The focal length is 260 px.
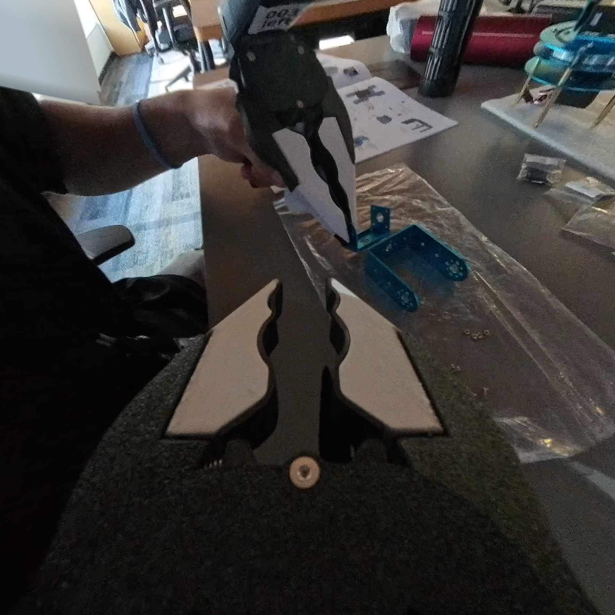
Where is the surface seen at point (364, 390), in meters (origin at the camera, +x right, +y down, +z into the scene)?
(0.016, 0.023, 0.073)

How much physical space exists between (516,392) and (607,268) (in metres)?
0.15

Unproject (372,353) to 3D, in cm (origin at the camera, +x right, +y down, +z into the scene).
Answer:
(2.1, 1.5, 8.5)

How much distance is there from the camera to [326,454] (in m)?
0.17

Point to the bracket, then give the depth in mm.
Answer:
(434, 249), 229 mm

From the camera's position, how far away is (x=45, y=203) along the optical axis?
0.849 feet

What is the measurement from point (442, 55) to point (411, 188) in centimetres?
25.6

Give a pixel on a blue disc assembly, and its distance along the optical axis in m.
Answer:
[572,66], 0.284 m

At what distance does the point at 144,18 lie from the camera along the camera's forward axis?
2742 mm

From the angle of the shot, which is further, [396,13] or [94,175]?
[396,13]

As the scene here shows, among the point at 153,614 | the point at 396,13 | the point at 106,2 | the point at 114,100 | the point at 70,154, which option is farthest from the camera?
the point at 106,2

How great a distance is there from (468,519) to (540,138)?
0.46 metres

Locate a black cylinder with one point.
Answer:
(442, 50)

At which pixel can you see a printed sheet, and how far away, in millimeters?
(392, 123), 379 millimeters

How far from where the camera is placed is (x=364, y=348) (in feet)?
0.29

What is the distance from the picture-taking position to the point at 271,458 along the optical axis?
6.62 inches

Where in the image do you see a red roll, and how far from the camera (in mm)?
(499,43), 429 mm

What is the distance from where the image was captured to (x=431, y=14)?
1.487ft

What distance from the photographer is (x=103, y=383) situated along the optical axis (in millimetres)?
232

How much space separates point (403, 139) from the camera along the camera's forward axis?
35.5 cm

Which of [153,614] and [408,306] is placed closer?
[153,614]

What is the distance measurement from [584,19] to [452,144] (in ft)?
0.52
